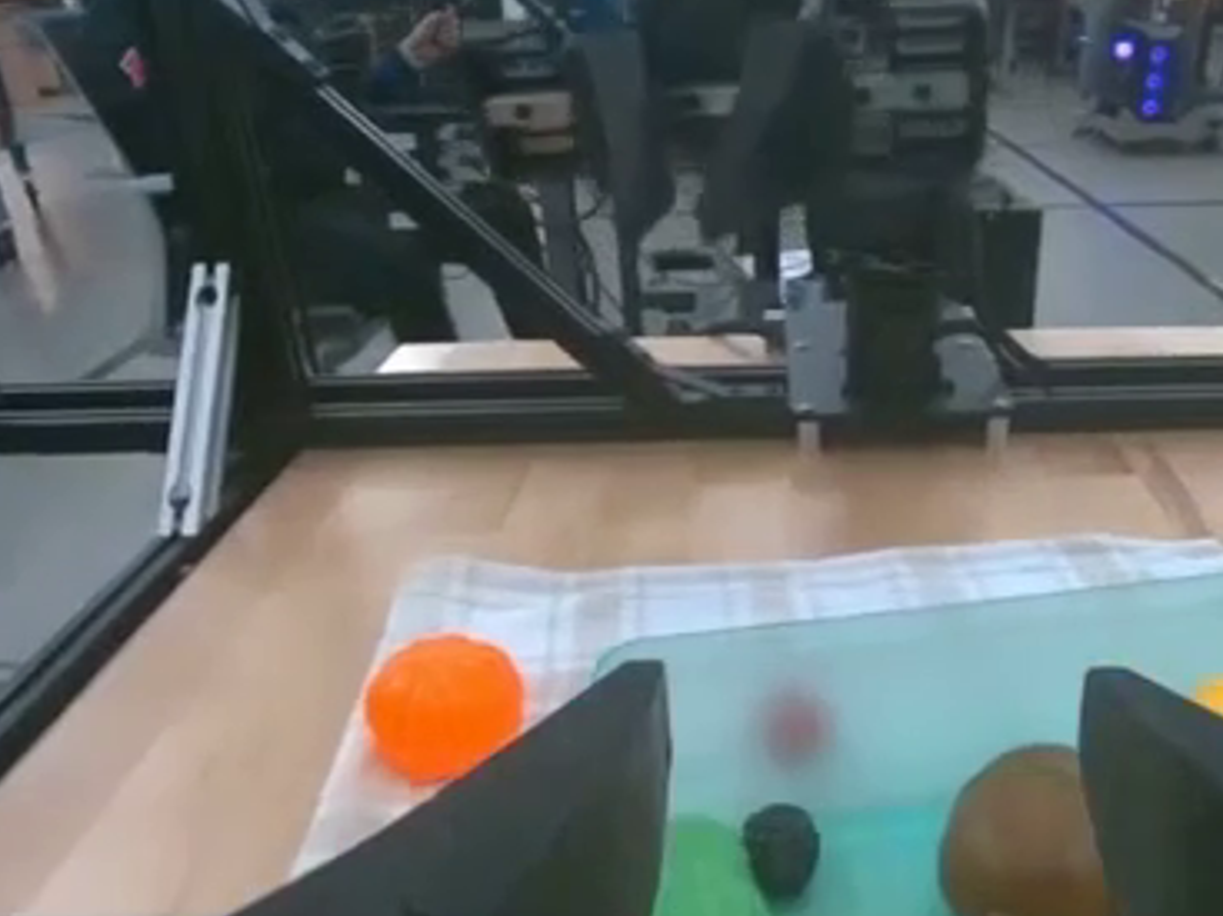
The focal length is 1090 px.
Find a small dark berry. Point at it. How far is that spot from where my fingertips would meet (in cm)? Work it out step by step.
Where the fingertips would meet: at (884, 730), depth ≈ 10.9 cm
Small dark berry: at (778, 834), depth ≈ 31.5 cm
Ahead = object depth - fingertip depth = 31.5 - 10.9 = 20.6 cm
Right of the fingertips ≈ -1.1 cm
Down from the fingertips ≈ 6.5 cm
Straight-line distance = √(ahead² + right² + down²) = √(20.6² + (-1.1)² + 6.5²) = 21.6 cm
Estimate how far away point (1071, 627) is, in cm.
34.4
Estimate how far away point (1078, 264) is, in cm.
397.5
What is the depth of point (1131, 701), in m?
0.097
